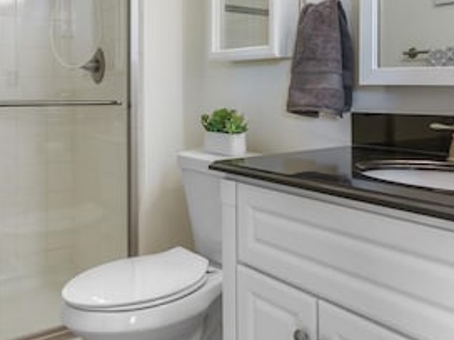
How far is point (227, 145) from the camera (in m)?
1.751
